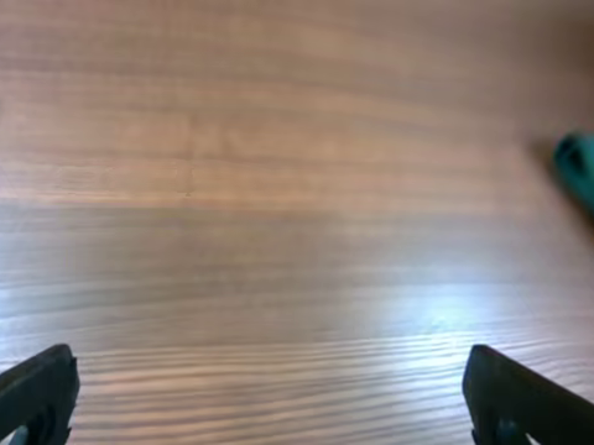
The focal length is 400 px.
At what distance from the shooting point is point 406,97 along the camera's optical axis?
1.640 ft

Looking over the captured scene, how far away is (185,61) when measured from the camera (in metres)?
0.41

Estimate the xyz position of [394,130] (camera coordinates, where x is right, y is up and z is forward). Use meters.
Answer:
(0.112, 0.107, 0.471)

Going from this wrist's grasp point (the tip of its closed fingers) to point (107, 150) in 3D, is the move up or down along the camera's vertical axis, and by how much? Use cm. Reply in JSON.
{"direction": "up", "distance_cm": 9.8}

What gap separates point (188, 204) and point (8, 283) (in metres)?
0.15

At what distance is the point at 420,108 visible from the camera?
50.0cm

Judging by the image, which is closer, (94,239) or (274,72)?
(94,239)

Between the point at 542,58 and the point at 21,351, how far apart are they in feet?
2.49

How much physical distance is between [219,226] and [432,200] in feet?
0.78

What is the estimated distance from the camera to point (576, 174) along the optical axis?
51.6 centimetres

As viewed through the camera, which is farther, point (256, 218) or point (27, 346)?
point (256, 218)

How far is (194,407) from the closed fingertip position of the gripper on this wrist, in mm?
237

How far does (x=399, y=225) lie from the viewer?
422mm

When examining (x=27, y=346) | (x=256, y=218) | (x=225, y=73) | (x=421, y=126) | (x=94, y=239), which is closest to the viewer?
(x=27, y=346)

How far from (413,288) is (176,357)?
0.758ft

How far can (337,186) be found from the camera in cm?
41.5

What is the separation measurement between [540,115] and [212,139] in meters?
0.47

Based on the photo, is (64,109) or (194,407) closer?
(194,407)

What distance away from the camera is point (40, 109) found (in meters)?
0.34

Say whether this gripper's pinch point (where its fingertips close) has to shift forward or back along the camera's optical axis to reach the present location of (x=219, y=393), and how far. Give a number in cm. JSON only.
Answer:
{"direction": "forward", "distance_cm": 20.9}

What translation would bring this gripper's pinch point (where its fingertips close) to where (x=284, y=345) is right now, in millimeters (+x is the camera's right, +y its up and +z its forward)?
(-5, -69, 240)

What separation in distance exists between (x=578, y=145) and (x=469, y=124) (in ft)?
0.43

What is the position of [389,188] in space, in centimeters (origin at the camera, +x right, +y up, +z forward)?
(9.8, 3.6, 43.6)

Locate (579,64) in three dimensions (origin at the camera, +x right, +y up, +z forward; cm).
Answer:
(45.1, 25.2, 66.4)

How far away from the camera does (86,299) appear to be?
0.30m

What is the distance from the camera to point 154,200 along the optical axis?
0.34 meters

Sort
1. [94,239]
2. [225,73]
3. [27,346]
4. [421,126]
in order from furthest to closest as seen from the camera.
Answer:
[421,126] → [225,73] → [94,239] → [27,346]
